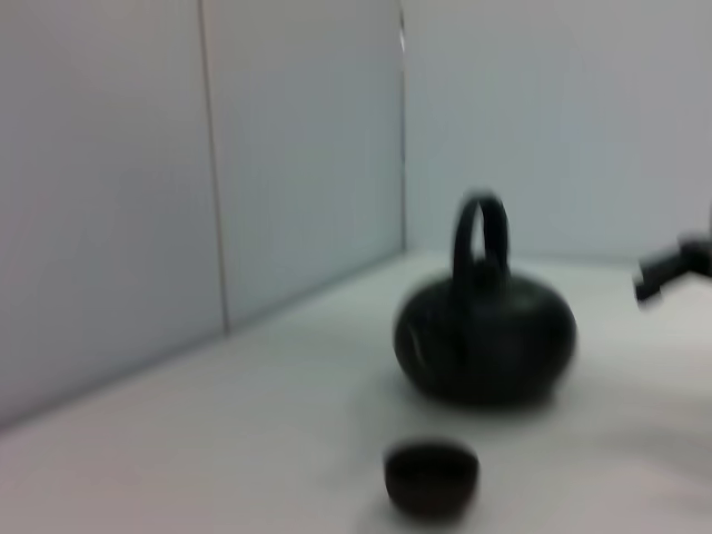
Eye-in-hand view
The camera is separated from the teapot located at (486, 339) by 45.9 cm.
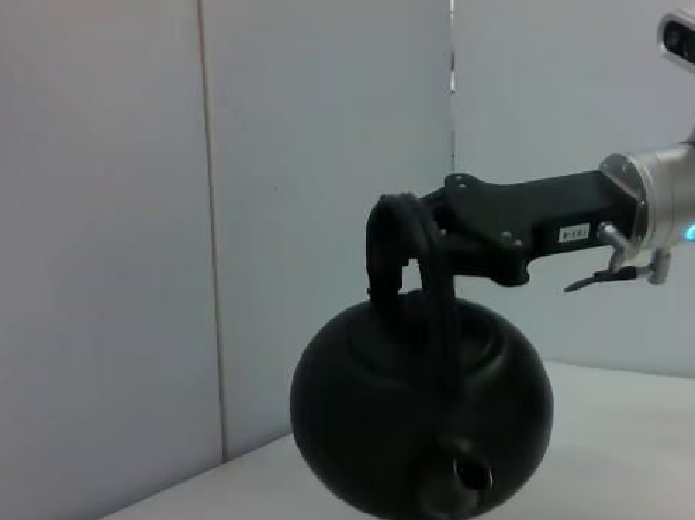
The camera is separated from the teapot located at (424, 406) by 36.4 cm.
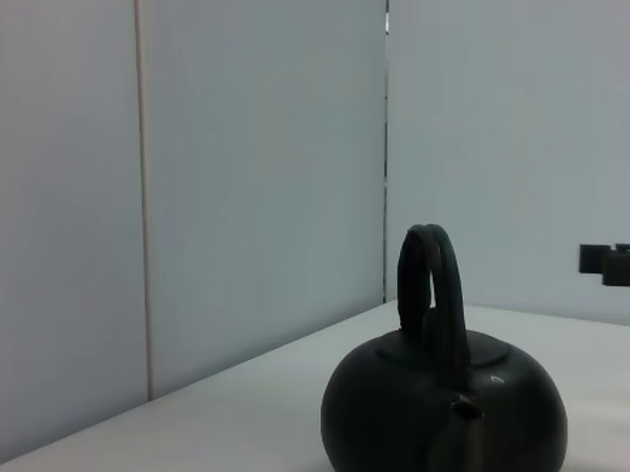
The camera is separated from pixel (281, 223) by 81.5 cm.
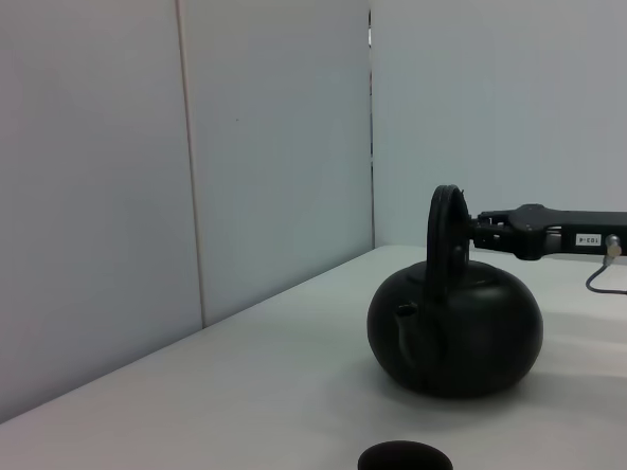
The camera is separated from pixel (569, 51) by 82.9 cm.
